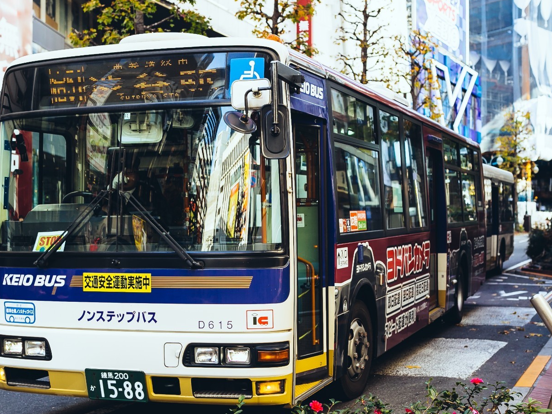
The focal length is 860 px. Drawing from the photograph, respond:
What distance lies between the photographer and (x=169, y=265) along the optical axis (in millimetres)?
6060

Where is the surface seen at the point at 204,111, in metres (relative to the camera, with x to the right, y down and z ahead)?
(-0.51, -0.68, 6.12)

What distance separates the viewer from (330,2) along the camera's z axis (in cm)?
5507

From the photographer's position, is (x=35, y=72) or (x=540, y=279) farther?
(x=540, y=279)

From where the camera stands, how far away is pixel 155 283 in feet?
20.0

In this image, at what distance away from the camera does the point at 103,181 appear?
20.3ft

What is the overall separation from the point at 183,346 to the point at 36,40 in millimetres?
25363

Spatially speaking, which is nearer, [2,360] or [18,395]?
[2,360]

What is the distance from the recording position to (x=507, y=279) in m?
21.7

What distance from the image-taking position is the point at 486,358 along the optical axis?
988 centimetres

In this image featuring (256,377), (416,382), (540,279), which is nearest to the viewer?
(256,377)

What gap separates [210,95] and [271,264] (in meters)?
1.29

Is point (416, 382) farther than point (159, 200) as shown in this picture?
Yes

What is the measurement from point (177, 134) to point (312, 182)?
1.37 meters

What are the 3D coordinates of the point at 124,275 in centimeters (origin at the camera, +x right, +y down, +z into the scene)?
(-109, 49, 616)

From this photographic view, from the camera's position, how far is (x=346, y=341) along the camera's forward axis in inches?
288

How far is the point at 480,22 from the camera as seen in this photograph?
77.7 m

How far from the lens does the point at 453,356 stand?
10111 mm

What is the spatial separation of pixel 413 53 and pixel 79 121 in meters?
27.9

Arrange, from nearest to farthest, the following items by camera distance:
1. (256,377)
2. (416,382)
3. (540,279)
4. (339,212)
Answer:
(256,377)
(339,212)
(416,382)
(540,279)

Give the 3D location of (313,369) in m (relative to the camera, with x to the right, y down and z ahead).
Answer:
(0.29, 1.26, 6.68)

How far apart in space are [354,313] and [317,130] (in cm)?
170

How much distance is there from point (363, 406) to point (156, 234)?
2085mm
